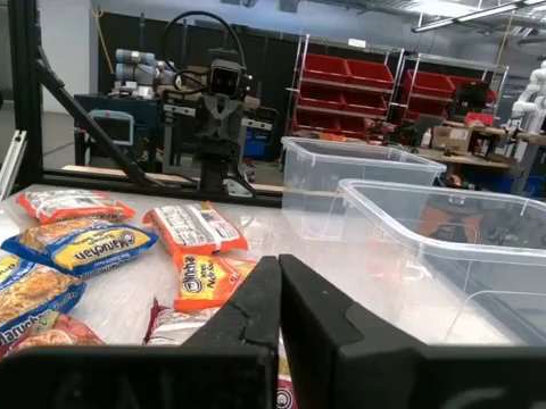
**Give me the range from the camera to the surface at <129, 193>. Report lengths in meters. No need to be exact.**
I'd say 0.72 m.

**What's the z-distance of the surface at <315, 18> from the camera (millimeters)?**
4782 mm or so.

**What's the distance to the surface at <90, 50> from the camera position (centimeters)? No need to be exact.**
Somewhere near 462 cm.

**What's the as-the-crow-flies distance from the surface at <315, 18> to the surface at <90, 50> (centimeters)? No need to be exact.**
Estimated: 296 cm.

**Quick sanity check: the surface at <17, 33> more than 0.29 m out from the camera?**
Yes

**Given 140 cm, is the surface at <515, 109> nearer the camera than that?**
No

